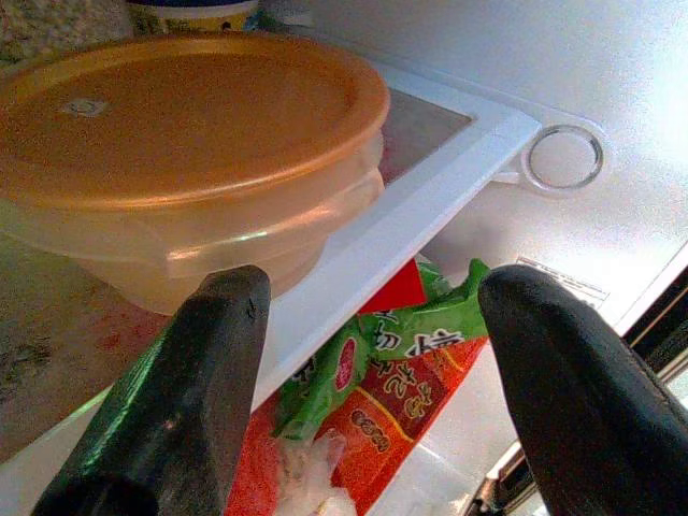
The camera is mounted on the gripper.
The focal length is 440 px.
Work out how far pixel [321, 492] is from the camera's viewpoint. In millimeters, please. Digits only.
309
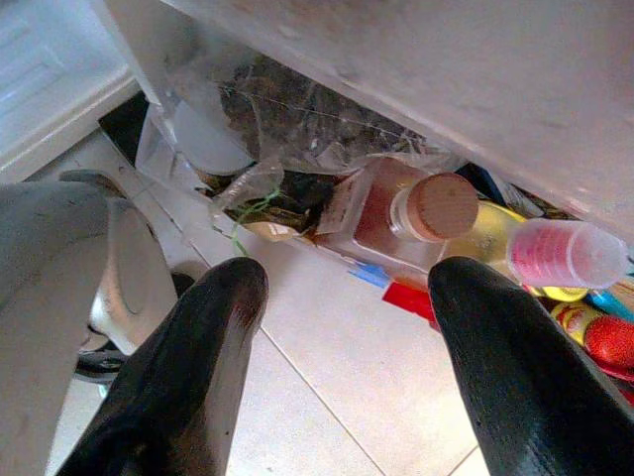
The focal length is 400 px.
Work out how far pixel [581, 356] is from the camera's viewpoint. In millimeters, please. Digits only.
64
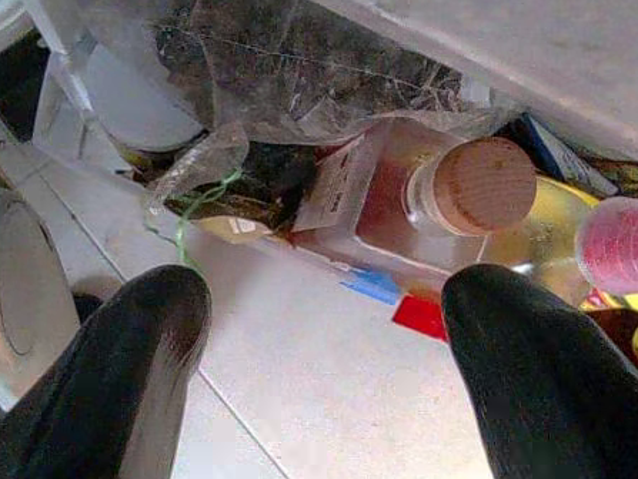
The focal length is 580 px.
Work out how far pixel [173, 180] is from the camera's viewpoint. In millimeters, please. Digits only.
295
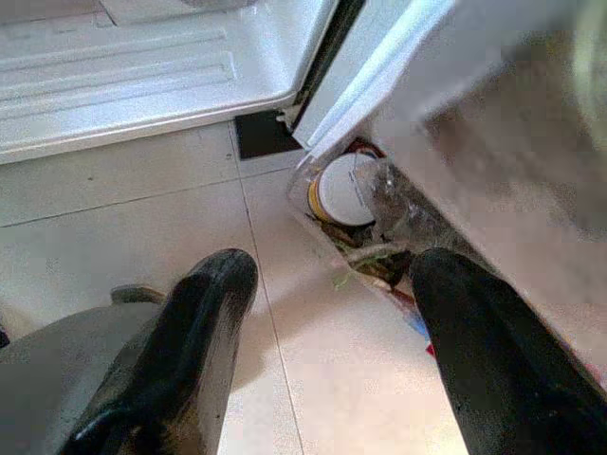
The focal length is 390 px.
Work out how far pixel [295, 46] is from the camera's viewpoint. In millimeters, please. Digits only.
392
